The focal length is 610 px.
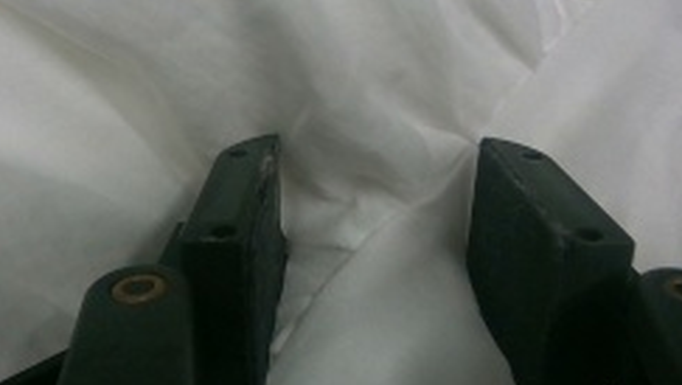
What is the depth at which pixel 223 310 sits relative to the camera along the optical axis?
8.0 centimetres

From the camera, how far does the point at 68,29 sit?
10.0 centimetres

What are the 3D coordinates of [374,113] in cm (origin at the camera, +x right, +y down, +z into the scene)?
(0.7, -1.6, 12.2)

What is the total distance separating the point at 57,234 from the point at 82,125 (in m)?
0.020

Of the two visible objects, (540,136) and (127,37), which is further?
(540,136)

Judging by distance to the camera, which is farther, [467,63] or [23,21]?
[467,63]

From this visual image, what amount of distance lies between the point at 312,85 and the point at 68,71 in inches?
1.73

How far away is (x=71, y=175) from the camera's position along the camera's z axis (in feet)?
0.348

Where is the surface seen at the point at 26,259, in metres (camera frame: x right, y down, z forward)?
(-0.054, 0.011, 0.102)

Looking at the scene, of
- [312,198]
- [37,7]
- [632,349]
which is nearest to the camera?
[632,349]

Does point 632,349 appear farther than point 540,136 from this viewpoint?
No

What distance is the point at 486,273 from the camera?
10.3cm

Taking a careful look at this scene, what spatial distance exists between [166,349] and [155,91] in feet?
0.201

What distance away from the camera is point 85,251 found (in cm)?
10.6

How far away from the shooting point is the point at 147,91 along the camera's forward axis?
0.110 meters

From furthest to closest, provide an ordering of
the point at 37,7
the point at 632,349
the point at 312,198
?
the point at 312,198, the point at 37,7, the point at 632,349

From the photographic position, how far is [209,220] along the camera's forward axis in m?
0.082

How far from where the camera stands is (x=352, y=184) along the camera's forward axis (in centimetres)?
13.0

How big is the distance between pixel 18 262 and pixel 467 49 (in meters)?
0.104

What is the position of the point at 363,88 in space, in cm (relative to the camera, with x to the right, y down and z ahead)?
(0.4, -2.0, 11.9)

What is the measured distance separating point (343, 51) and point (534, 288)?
5.7 centimetres

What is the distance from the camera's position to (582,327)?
0.079 metres
